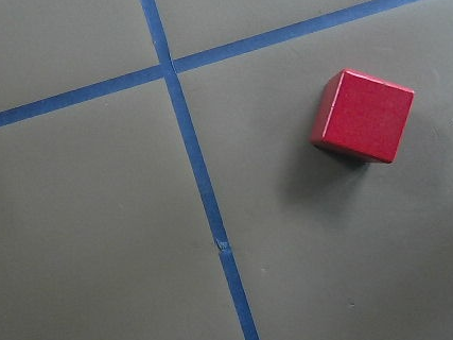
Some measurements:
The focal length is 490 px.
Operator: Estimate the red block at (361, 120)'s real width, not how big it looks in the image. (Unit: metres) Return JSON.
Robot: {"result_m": 0.056}
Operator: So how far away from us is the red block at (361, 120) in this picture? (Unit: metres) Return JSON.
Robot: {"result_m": 0.310}
